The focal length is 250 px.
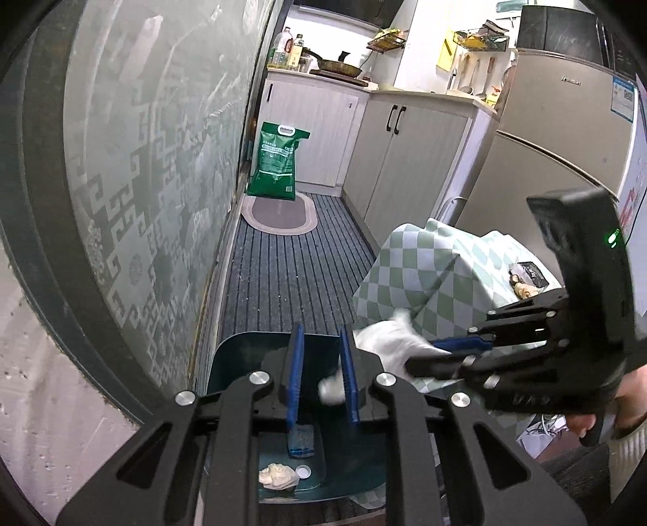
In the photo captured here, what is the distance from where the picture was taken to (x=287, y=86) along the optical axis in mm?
1070

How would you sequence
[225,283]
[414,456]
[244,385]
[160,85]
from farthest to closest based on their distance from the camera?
[225,283] > [160,85] > [244,385] > [414,456]

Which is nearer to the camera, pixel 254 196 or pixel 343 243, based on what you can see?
pixel 343 243

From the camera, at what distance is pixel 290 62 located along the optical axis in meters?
1.022

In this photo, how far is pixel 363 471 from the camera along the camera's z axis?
0.272m

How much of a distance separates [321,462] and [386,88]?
64.29 inches

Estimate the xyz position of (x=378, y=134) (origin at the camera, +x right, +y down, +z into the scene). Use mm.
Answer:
(278, -652, 1063)

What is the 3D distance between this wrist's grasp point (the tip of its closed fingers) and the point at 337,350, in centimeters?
23.9

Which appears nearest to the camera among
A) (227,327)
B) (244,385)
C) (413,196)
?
(244,385)

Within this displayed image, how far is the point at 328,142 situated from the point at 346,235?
1.946 ft

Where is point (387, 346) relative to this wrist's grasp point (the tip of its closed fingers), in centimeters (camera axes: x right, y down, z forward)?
(4.5, 1.8, 2.8)

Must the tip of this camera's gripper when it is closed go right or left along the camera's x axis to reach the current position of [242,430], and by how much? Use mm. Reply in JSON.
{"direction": "left", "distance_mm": 21}

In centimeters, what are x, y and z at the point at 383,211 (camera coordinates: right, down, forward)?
(26.6, -23.9, 101.2)

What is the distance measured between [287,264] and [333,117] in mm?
914

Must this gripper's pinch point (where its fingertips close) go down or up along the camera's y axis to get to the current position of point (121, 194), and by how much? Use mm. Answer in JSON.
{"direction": "up", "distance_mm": 90}

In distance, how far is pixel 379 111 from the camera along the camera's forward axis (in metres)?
1.051

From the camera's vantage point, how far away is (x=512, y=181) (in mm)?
462

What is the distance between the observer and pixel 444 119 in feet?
2.008

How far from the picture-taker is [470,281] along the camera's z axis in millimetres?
242

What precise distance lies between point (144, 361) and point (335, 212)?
4.190 feet

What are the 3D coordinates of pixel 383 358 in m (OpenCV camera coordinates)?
(0.041, 0.059, 0.151)

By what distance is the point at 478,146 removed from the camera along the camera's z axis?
21.97 inches

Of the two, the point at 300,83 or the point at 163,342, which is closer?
the point at 163,342

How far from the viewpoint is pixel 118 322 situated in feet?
0.470

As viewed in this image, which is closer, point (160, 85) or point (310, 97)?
point (160, 85)

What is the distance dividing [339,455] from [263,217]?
3.309 feet

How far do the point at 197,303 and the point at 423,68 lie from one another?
1.654 meters
